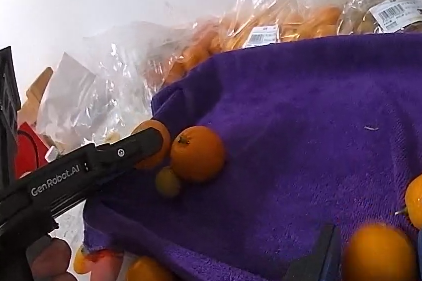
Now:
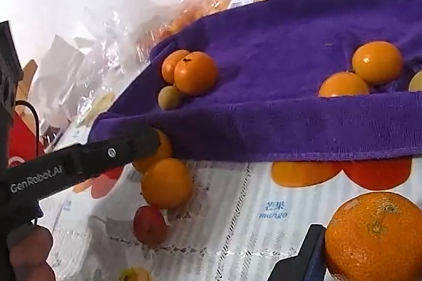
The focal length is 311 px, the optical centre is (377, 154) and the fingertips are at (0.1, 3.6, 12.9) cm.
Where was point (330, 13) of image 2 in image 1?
[373, 66]
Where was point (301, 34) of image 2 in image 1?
[334, 98]
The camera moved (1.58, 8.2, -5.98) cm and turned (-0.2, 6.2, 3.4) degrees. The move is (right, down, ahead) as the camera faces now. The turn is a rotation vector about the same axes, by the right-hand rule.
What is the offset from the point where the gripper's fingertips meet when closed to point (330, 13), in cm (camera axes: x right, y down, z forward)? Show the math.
Match in image 1: (373, 66)
Lens distortion: too large to triangulate
Depth by eye ≈ 30.4 cm
Right of the camera ≈ -5.0 cm
Down from the camera ≈ -15.1 cm
Offset = (right, down, depth) − fingertips = (-5.0, -15.1, 30.4) − (0.1, 3.6, 12.9) = (-5.1, -18.7, 17.5) cm
Between the fingers? no
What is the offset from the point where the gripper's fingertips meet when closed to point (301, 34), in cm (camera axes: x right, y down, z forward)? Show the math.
Match in image 1: (334, 98)
Lens distortion: too large to triangulate
Depth by eye ≈ 29.3 cm
Right of the camera ≈ -7.8 cm
Down from the camera ≈ -12.2 cm
Offset = (right, down, depth) − fingertips = (-7.8, -12.2, 29.3) − (0.1, 3.6, 12.9) = (-7.9, -15.8, 16.4) cm
Between the fingers? no
